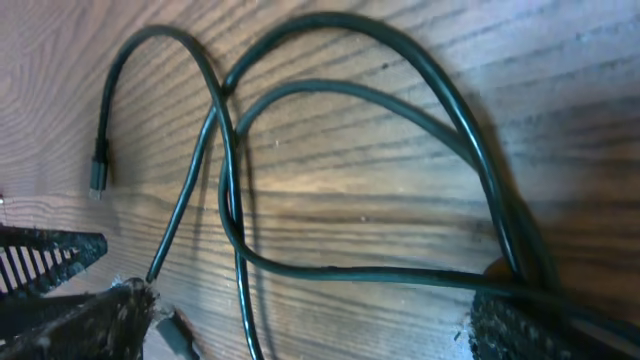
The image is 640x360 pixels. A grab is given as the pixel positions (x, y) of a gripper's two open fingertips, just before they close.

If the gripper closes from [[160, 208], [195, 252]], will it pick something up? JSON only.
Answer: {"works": true}

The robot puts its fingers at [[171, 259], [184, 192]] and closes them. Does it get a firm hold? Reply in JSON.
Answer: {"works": false, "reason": "slips"}

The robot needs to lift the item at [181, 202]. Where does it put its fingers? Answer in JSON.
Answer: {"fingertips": [[166, 192], [200, 233]]}

